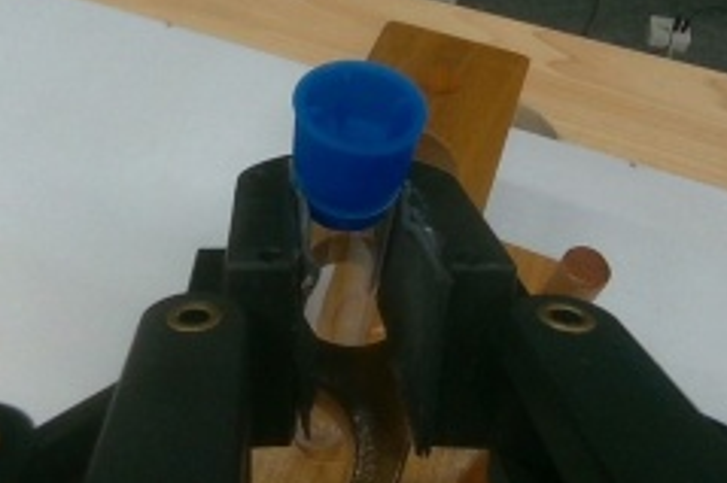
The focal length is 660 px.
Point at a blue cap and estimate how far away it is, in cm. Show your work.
Position in the image: (360, 101)
Endpoints: (358, 62), (358, 229)
Apparent span = 229 - 62 = 167 px
Physical span ≈ 2.0 cm
Depth = focal length × physical span / apparent span = 660 × 2.0 / 167 = 7.9 cm
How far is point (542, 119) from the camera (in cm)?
28.6
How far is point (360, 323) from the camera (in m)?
0.091
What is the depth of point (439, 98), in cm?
14.4
